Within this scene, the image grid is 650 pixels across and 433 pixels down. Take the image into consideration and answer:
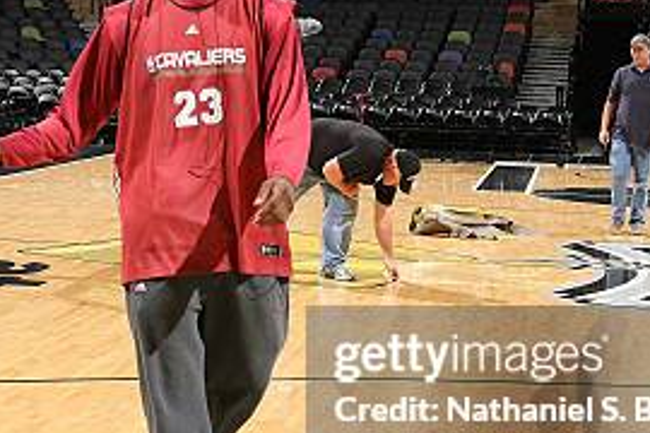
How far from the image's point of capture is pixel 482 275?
37.6 ft

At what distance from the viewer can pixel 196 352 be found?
448cm

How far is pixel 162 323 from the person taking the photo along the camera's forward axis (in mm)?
4433

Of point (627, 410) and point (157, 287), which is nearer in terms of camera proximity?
point (157, 287)

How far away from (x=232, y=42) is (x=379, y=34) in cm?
2299

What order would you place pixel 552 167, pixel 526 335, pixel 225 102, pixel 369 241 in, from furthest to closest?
pixel 552 167, pixel 369 241, pixel 526 335, pixel 225 102

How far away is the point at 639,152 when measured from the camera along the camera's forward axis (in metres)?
14.4

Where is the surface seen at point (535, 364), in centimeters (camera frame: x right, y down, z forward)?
(101, 72, 831)

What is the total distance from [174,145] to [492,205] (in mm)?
12699

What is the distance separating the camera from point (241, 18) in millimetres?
4486

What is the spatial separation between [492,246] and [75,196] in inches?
206

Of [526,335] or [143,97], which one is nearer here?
[143,97]

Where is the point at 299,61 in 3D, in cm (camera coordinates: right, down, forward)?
(-7, -42, 454)

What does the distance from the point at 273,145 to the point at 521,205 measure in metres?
12.8

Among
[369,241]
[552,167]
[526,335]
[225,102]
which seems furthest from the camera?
[552,167]

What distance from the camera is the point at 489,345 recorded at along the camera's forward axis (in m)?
8.67

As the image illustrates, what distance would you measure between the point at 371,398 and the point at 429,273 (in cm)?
411

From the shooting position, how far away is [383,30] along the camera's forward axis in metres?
27.5

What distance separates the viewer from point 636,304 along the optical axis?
10309mm

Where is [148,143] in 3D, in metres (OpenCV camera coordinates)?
(-0.47, -0.19, 4.46)

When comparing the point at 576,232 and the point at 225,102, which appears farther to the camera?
the point at 576,232

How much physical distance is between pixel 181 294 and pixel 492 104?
69.2 ft

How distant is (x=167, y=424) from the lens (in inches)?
174
